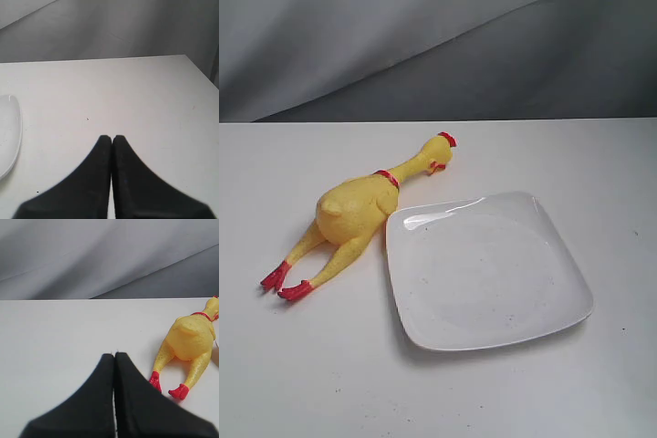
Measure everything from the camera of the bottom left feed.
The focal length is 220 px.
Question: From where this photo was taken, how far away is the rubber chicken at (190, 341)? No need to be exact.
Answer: approx. 36 cm

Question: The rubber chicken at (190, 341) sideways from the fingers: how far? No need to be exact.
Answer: right 12 cm

